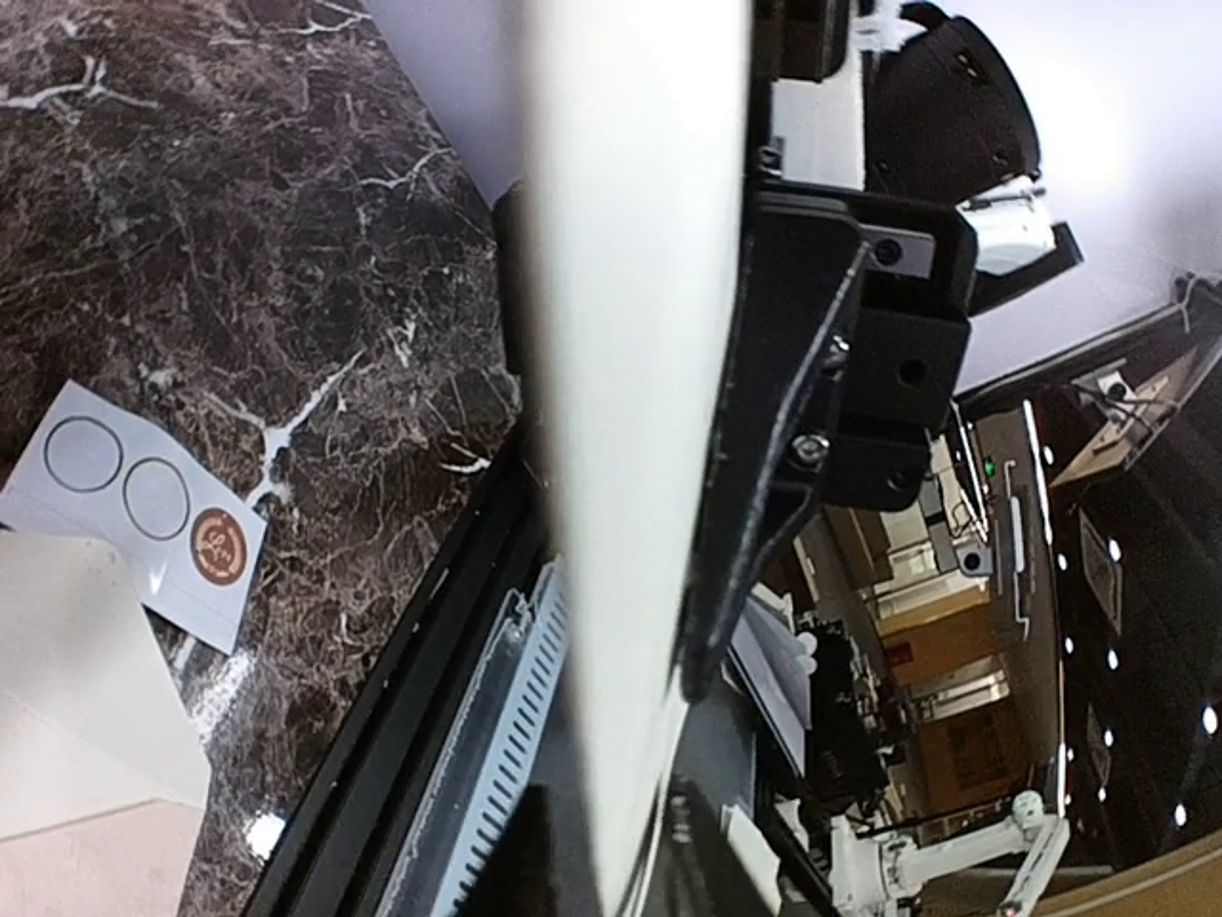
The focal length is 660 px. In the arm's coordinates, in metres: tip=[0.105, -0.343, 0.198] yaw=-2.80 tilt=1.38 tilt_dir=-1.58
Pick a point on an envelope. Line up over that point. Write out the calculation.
Envelope: pixel (104, 765)
Spot straight below the gripper: (131, 814)
Gap right in the picture ≈ -0.015 m
Gap up in the picture ≈ 0.013 m
Picture right, in the arm's axes = (cos(yaw), sin(yaw)) = (cos(-2.80), sin(-2.80)) = (-0.942, -0.335)
Picture up, in the arm's axes = (-sin(yaw), cos(yaw)) = (0.335, -0.942)
Move = gap right × picture right + gap up × picture up = -0.015 × (-0.942, -0.335) + 0.013 × (0.335, -0.942) = (0.018, -0.007) m
Goal = tip + move = (0.105, -0.343) + (0.018, -0.007) = (0.123, -0.350) m
Length of the move = √(0.018² + (-0.007)²) = 0.019 m
Lined up already (within 0.02 m)? 0.019 < 0.02, so yes
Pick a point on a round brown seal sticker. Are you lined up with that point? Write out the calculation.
Round brown seal sticker: pixel (218, 543)
Spot straight below the gripper: (131, 814)
Gap right in the picture ≈ -0.001 m
Gap up in the picture ≈ 0.117 m
Picture right, in the arm's axes = (cos(yaw), sin(yaw)) = (cos(-2.80), sin(-2.80)) = (-0.942, -0.335)
Picture up, in the arm's axes = (-sin(yaw), cos(yaw)) = (0.335, -0.942)
Move = gap right × picture right + gap up × picture up = -0.001 × (-0.942, -0.335) + 0.117 × (0.335, -0.942) = (0.040, -0.110) m
Goal = tip + move = (0.105, -0.343) + (0.040, -0.110) = (0.145, -0.453) m
Length of the move = √(0.040² + (-0.110)²) = 0.117 m
Lined up (within 0.02 m)? 0.117 ≥ 0.02, so no
